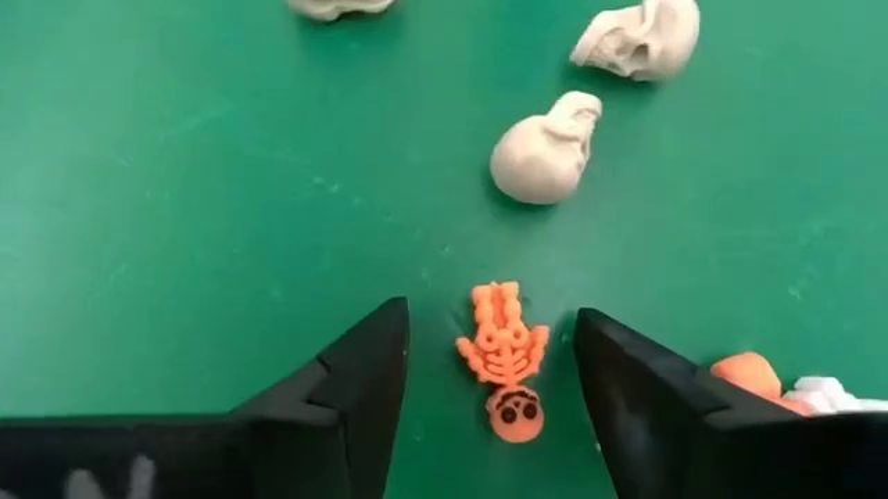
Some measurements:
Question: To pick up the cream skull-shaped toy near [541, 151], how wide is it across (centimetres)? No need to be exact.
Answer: 2 cm.

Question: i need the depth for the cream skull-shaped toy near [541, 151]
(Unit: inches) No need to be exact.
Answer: 4 in.

